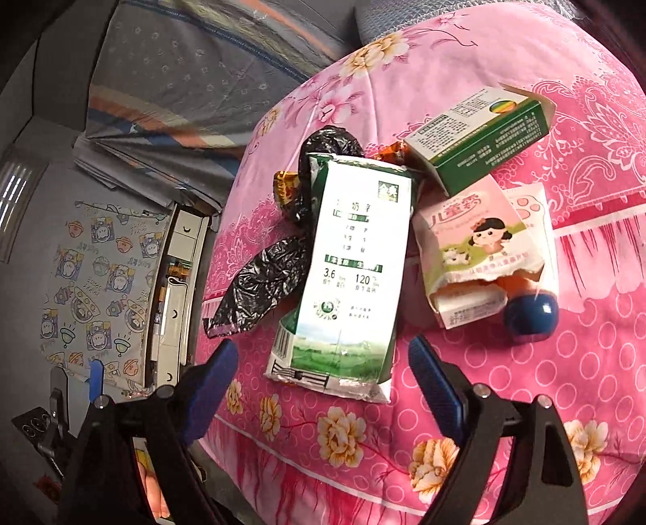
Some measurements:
If I'm looking through this camera, how far away is the dark blue ball @ 531,318? 8.4 cm
Quick sanity check: the green-and-white box @ 480,133 more than 20 cm out from the camera? Answer yes or no. no
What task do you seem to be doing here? Probably picking up or clearing packaging
Can you see whether the crumpled black plastic bag @ 263,278 or the white-and-green milk pouch @ 351,263 is farther from the camera? the crumpled black plastic bag
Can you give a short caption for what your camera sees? A gripper reaches toward assorted packaging on a pink floral cloth in a room with patterned fabrics.
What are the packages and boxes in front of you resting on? They are resting on a pink cloth with a floral pattern.
So which is further, point 425,271 or the torn pink carton @ 480,247? point 425,271
